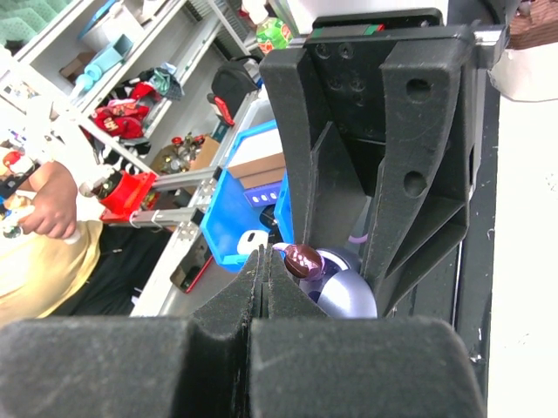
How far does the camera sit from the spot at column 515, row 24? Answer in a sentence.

Along the camera's viewing axis, the spot at column 515, row 24 is 38.7 centimetres out.

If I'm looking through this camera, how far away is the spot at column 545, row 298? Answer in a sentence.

In this image, the depth of the spot at column 545, row 298 is roughly 32.5 centimetres.

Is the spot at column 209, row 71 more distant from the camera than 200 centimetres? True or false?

True.

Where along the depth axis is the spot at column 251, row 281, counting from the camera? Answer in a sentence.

The spot at column 251, row 281 is at a depth of 10.4 centimetres.

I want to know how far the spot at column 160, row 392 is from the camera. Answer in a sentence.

Relative to the camera, the spot at column 160, row 392 sits at a depth of 3.1 centimetres.

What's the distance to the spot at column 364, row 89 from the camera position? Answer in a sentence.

The spot at column 364, row 89 has a depth from the camera of 13.0 centimetres.

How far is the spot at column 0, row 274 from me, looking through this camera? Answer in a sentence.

The spot at column 0, row 274 sits 77.9 centimetres from the camera.

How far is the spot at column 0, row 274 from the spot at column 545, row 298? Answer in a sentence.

The distance from the spot at column 0, row 274 to the spot at column 545, row 298 is 101.0 centimetres.

